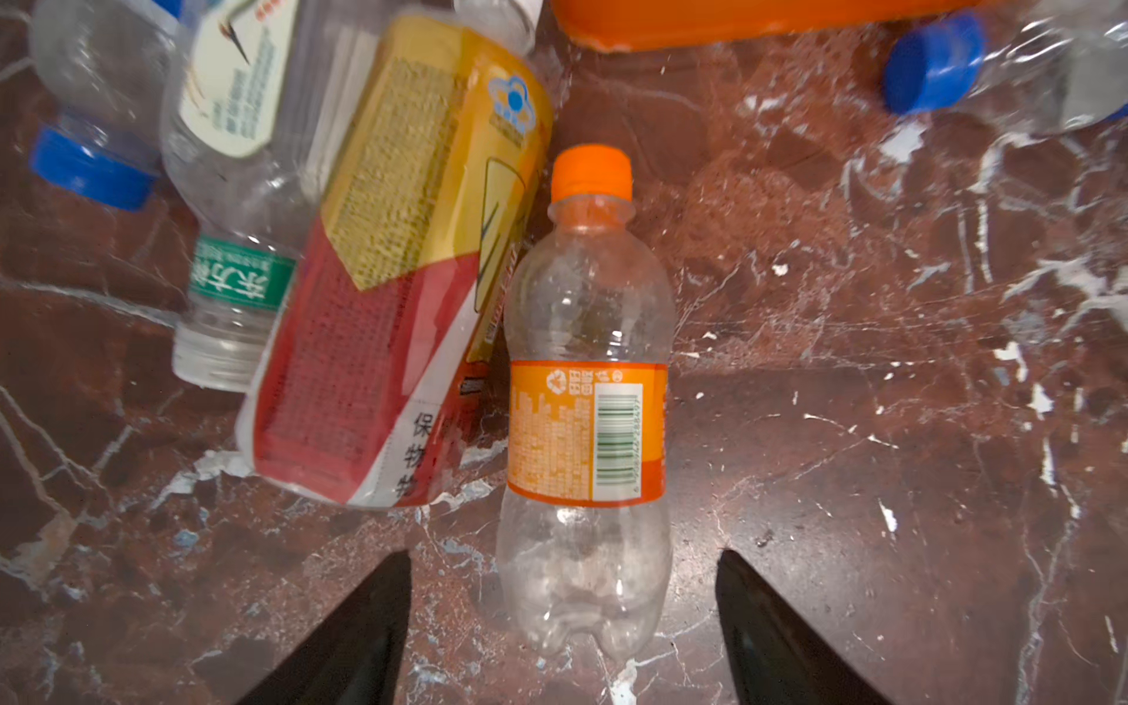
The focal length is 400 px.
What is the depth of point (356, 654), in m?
0.07
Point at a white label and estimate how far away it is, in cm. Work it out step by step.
Pixel: (241, 50)
Endpoints: (188, 62), (282, 82)
Size in pixels = sqrt((282 - 188)**2 + (82 - 62)**2) = 96 px
Actual size ~ 3.1 cm
Depth = focal length * actual size / size in pixels = 400 * 3.1 / 96 = 12.9 cm
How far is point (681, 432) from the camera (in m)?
0.18
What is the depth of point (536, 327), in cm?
12.5
